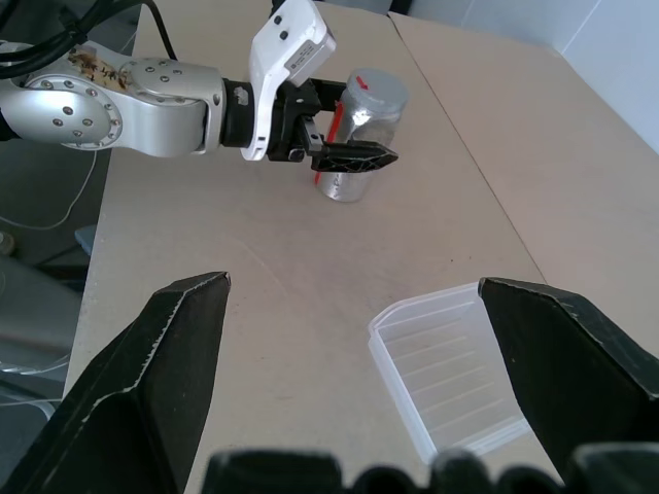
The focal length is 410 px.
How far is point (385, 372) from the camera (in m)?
0.30
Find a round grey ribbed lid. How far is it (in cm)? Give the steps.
Location: (376, 90)
Opposite edges: (348, 81), (406, 100)
Size in pixels = sqrt((406 - 348)^2 + (100 - 81)^2) = 61 px
Physical size ≈ 4.8 cm
Depth = focal length * physical size / size in pixels = 410 * 4.8 / 61 = 32.3 cm
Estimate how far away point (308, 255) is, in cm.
34.8
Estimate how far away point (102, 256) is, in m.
0.30
